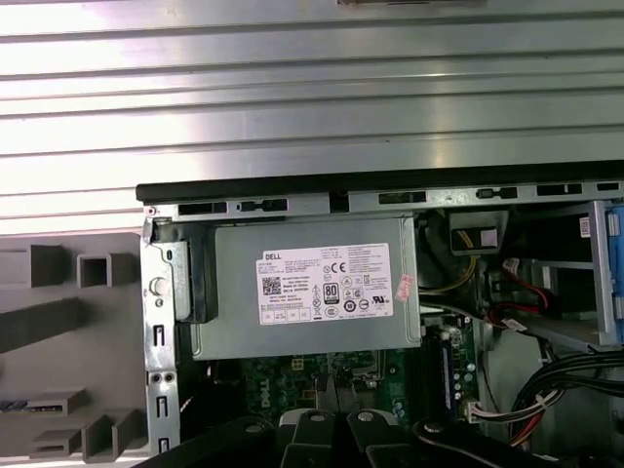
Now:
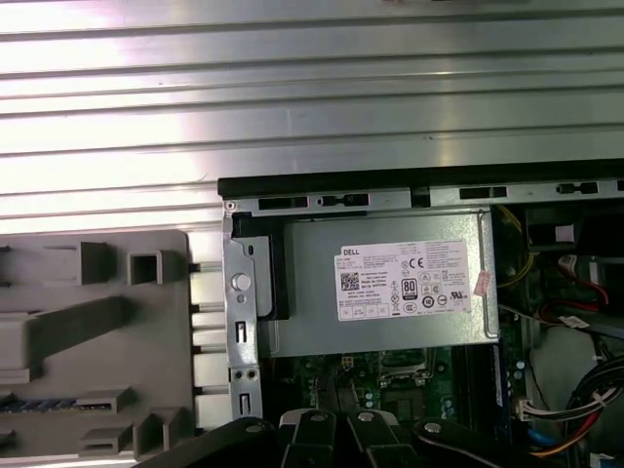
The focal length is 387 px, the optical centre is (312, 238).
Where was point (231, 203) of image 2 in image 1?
[151, 208]
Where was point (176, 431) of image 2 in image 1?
[129, 432]
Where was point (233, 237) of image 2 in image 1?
[152, 242]
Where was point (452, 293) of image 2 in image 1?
[374, 298]
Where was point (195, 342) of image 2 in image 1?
hidden
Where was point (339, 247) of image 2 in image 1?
[261, 251]
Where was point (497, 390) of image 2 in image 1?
[446, 392]
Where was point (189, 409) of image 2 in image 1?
[143, 410]
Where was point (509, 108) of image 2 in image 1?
[464, 111]
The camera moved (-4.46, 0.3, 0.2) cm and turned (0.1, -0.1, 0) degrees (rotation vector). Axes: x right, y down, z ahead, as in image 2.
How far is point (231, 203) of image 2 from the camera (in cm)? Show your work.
Same point in image 1: (151, 208)
Lens distortion: small
Without the rotation = (151, 208) rotated by (-0.1, 0.1, 0) degrees = (152, 209)
Shift in x = 152 − 231 = -79 px
Pixels from centre = 152 − 312 = -160 px
Depth = (focal length × move right − pixels from centre × move ahead) / shift = (387 × (-4.46) − (-160) × 0.2) / (-79) = (-1726.02 − (-32)) / (-79) = -1694.02 / (-79) = 21.4 cm
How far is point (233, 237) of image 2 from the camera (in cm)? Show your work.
Same point in image 1: (152, 242)
Lens distortion: small
Without the rotation = (152, 242) rotated by (-0.1, 0.1, 0) degrees = (153, 243)
Shift in x = 153 − 233 = -80 px
Pixels from centre = 153 − 312 = -159 px
Depth = (focal length × move right − pixels from centre × move ahead) / shift = (387 × (-4.46) − (-159) × 0.2) / (-80) = (-1726.02 − (-31.8)) / (-80) = -1694.22 / (-80) = 21.2 cm
